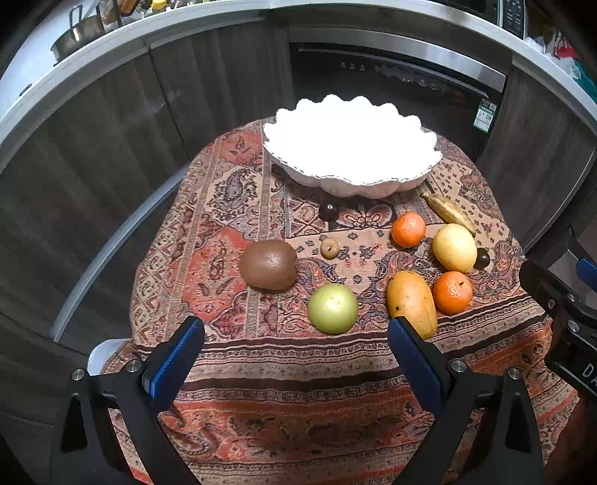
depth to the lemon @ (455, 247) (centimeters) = 21.5
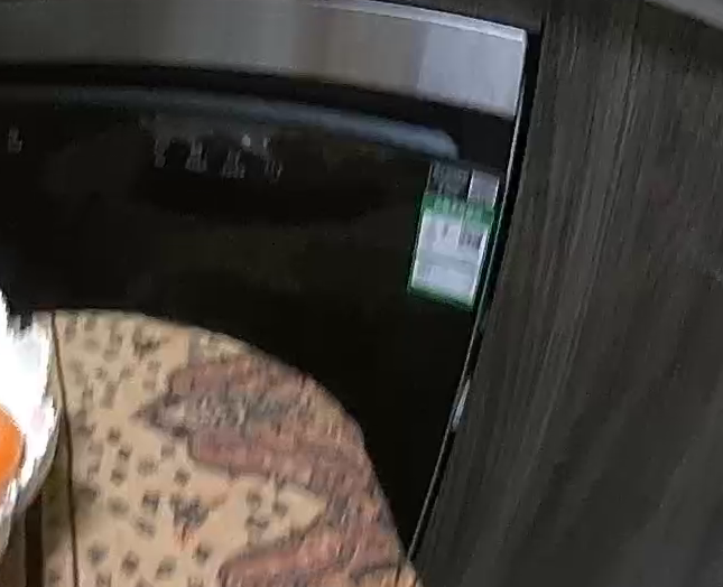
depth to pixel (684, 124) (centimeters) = 35.7
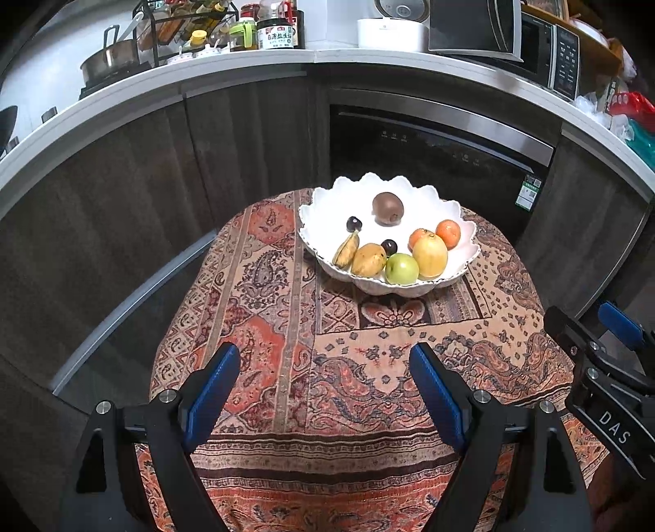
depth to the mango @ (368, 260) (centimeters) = 32.7
